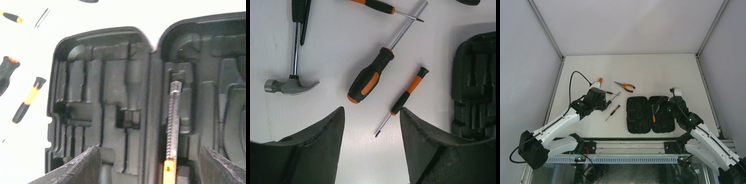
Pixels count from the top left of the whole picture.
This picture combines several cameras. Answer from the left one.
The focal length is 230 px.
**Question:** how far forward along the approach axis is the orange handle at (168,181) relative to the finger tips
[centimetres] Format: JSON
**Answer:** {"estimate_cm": 2.0}

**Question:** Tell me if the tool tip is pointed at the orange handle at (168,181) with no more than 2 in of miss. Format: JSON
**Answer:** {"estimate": false}

